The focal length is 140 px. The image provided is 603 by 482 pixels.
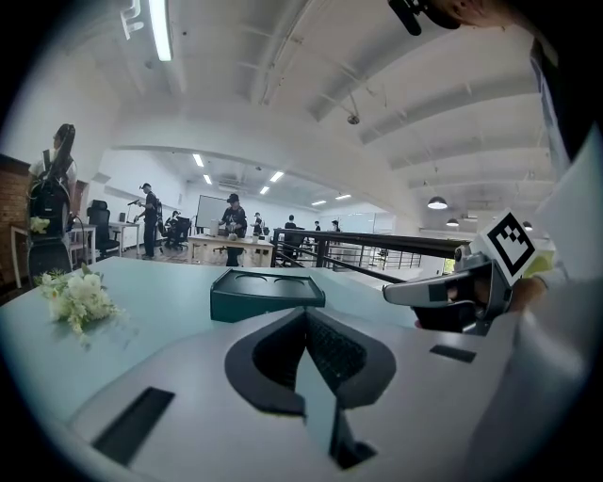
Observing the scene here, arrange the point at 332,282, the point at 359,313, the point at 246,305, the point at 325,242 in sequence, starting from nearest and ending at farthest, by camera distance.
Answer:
the point at 246,305, the point at 359,313, the point at 332,282, the point at 325,242

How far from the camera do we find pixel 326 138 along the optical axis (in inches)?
109.26

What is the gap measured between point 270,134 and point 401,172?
415.1 centimetres

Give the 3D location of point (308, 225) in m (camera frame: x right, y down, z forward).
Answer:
(0.269, -0.593, 6.010)

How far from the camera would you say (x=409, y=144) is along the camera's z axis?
2.702 metres

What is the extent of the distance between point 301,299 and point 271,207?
19.298 ft

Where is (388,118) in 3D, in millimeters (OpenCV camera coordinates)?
(1828, -2574, 2183)

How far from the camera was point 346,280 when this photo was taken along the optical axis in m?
0.703

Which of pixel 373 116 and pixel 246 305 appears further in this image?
pixel 373 116

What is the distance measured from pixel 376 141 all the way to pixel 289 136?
2318 mm

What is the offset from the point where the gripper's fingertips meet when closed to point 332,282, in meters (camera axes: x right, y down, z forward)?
(0.130, 0.148, 0.523)

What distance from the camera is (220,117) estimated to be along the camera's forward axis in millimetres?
1857

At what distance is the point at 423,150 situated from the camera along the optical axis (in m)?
2.670

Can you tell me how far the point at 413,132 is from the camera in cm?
228.7

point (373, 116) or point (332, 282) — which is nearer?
point (332, 282)

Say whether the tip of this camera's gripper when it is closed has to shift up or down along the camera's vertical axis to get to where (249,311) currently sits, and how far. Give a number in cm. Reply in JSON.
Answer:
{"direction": "down", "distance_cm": 9.1}

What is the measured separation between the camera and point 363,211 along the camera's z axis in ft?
17.355

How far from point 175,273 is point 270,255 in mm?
1594

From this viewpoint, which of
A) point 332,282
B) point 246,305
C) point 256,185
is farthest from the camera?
point 256,185

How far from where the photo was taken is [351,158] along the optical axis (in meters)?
3.133

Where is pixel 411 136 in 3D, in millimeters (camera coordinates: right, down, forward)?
(2593, -2444, 2447)

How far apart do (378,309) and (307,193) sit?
19.141 feet

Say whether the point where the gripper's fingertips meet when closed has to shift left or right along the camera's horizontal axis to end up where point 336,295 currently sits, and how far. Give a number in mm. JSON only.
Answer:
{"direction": "right", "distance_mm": 118}

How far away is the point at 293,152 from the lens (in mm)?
2500

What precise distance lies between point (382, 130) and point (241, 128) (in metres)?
3.005

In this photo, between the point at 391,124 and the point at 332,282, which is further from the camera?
the point at 391,124

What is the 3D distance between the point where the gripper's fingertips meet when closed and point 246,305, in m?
0.204
